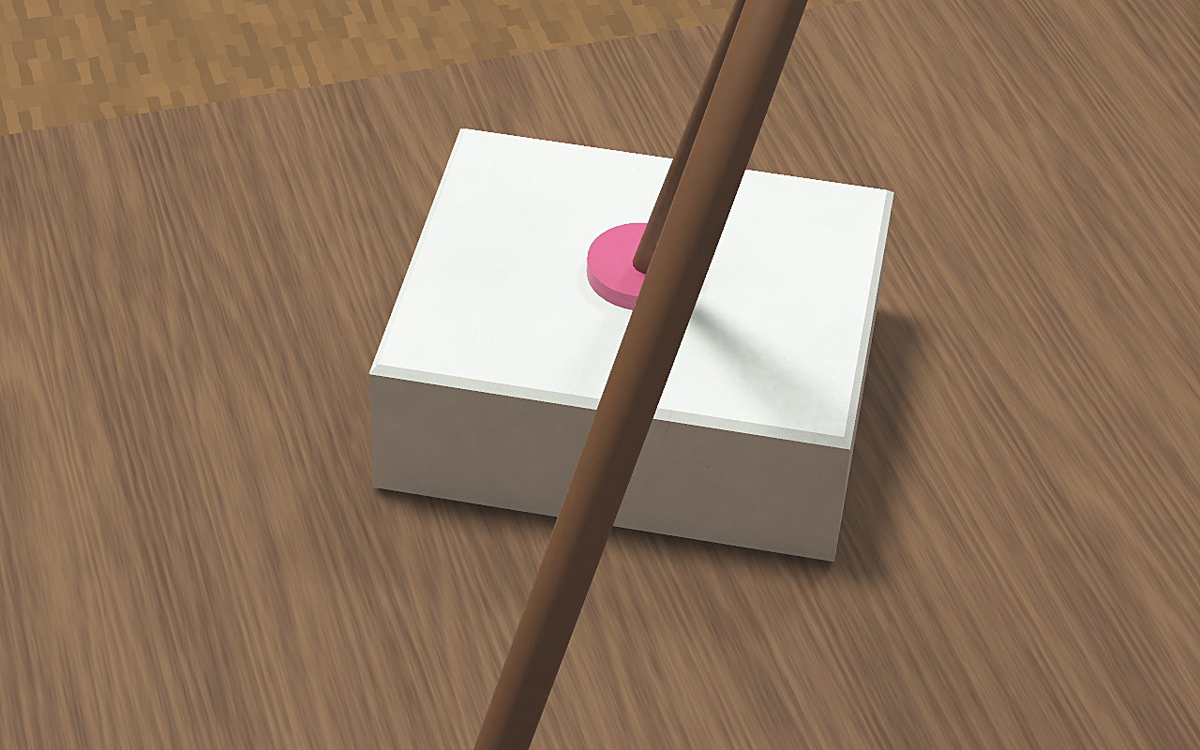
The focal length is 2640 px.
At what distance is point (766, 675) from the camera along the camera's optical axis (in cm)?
65.4

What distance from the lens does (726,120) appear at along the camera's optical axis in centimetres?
35.1

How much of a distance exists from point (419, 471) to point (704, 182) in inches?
13.49

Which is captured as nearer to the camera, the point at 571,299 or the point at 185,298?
the point at 571,299

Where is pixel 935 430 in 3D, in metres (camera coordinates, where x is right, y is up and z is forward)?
(0.091, -0.015, 0.720)

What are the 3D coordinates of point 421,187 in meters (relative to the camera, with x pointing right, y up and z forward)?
(-0.053, 0.056, 0.788)

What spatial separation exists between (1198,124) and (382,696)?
33.9 centimetres

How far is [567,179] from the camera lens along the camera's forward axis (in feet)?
2.37

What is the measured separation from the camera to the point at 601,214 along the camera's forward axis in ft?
2.34

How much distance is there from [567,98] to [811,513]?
0.674 feet

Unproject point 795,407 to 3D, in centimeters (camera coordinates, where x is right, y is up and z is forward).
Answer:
(4.9, -0.8, 66.0)

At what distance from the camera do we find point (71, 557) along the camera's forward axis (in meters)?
0.67

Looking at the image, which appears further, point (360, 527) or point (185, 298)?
point (185, 298)

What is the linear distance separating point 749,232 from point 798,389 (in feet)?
0.20

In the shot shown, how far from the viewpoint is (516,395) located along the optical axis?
0.66 meters

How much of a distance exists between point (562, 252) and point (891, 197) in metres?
0.09

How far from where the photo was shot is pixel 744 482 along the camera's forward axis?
0.67 m

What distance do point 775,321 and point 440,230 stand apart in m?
0.09

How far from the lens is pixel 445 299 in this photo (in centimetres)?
68.4

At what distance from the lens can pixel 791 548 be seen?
0.68 m
